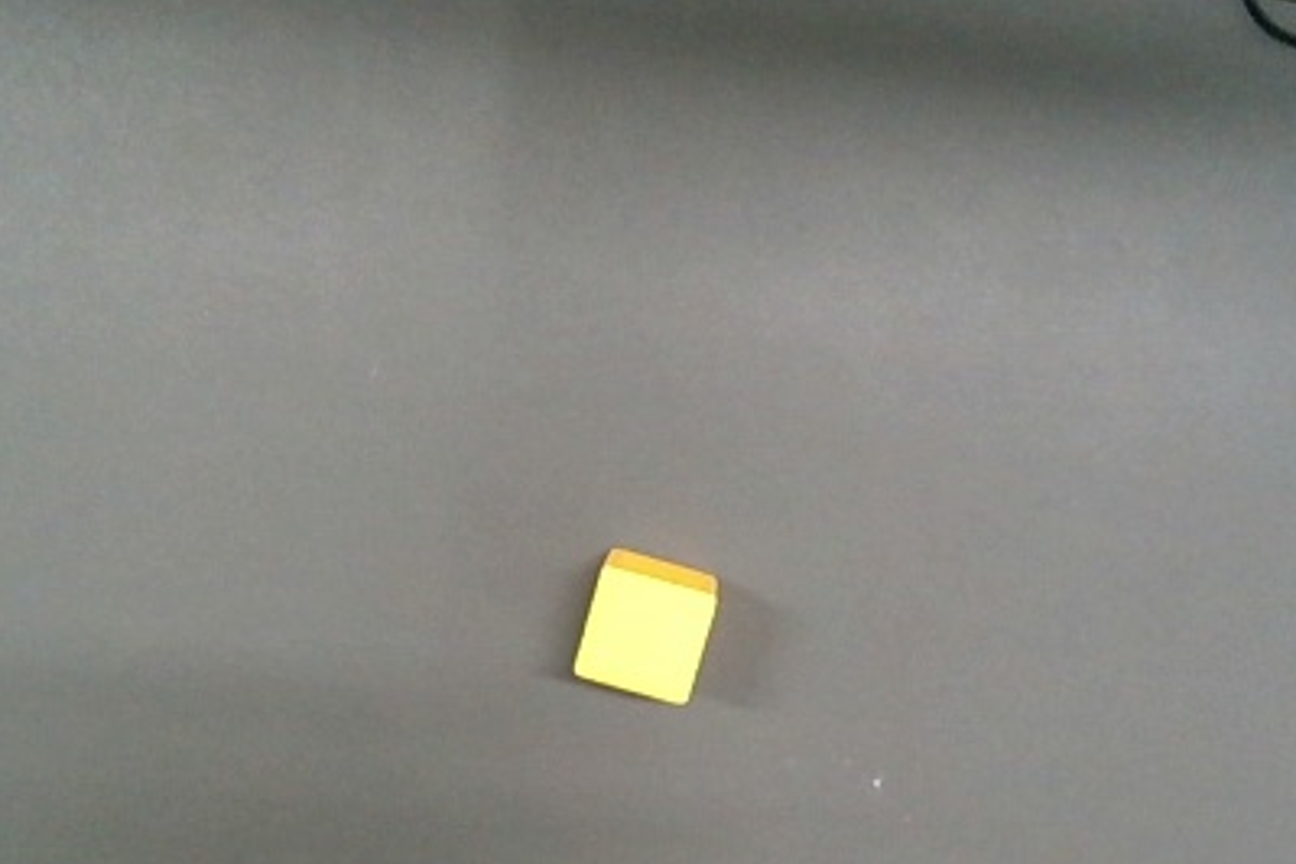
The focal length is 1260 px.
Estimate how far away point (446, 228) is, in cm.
55.5
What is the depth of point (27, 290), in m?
0.56
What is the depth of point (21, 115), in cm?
54.9
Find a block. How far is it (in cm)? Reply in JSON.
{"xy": [651, 612], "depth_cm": 52.8}
